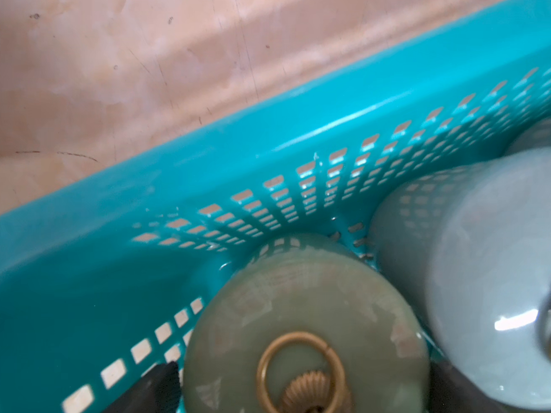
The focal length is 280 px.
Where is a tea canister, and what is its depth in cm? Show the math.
Pixel: (308, 359)
Edge pixels: (186, 353), (428, 353)
Span in pixels = 428 - 186 = 242 px
Actual span ~ 7.5 cm
Depth = focal length * actual span / span in pixels = 280 * 7.5 / 242 = 8.7 cm
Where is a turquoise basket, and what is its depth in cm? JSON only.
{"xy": [68, 298], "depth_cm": 8.9}
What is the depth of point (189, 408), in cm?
8.7
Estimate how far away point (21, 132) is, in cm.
16.8
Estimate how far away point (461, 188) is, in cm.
9.6
